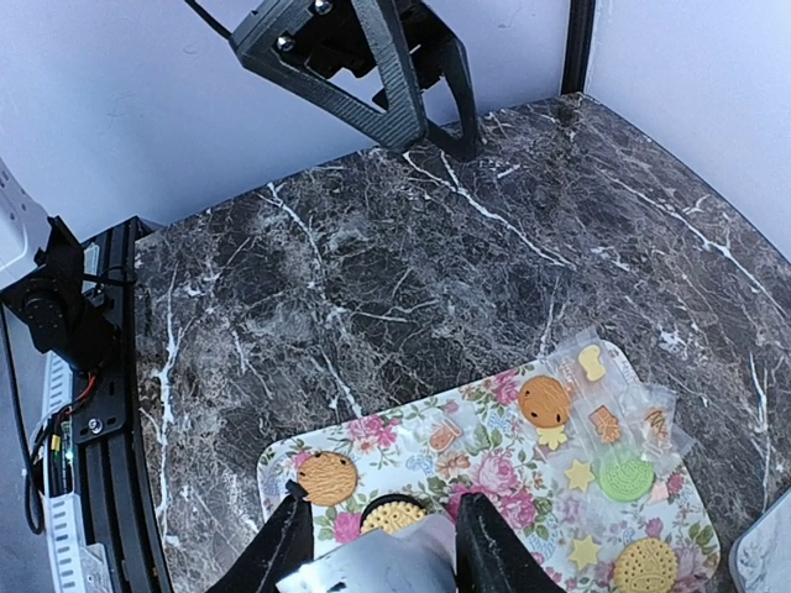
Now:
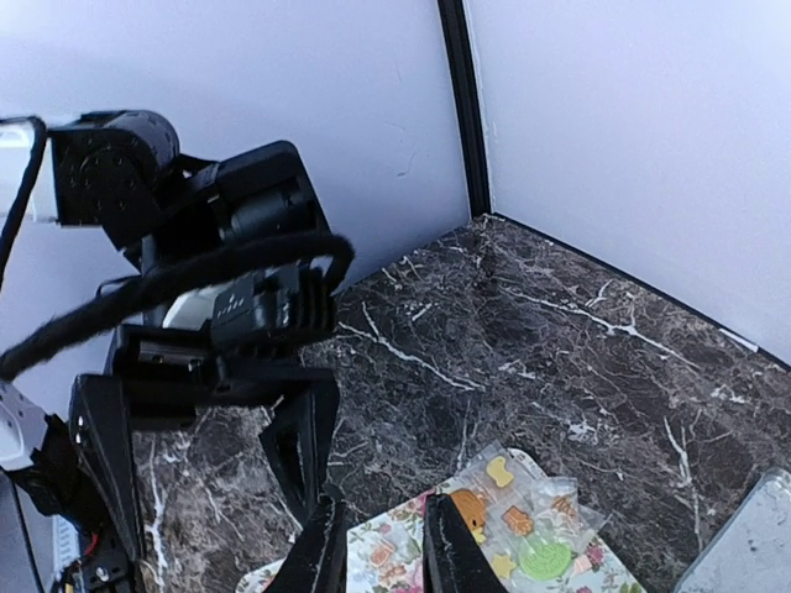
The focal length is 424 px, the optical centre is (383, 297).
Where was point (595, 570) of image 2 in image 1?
[670, 501]
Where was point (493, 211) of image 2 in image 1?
[586, 93]
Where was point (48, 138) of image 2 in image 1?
moved
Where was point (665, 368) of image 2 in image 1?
[755, 302]
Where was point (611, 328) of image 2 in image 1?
[706, 242]
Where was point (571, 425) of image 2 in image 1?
[663, 332]
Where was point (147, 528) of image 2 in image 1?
[155, 372]
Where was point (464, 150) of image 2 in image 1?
[570, 20]
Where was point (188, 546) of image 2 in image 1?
[202, 399]
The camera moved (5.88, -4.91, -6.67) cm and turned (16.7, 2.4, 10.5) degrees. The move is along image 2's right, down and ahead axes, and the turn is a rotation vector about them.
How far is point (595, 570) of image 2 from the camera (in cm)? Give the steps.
Same point in image 1: (670, 501)
Lens distortion: too large to triangulate
Depth by eye ≈ 26.5 cm
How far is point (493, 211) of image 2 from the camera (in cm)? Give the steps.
Same point in image 1: (586, 93)
Lens distortion: too large to triangulate
Depth by eye ≈ 77.6 cm
